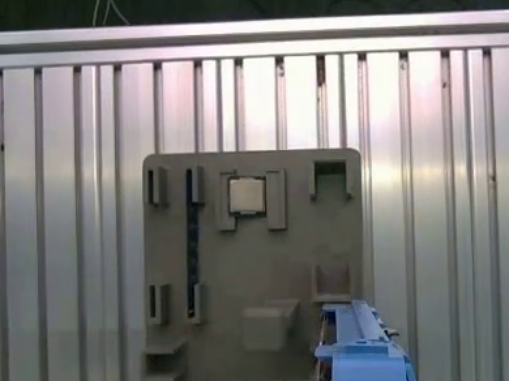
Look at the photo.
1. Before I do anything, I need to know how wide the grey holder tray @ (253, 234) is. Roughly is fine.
Around 20 centimeters, I'd say.
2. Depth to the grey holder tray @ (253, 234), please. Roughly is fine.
It's 49 centimeters away.
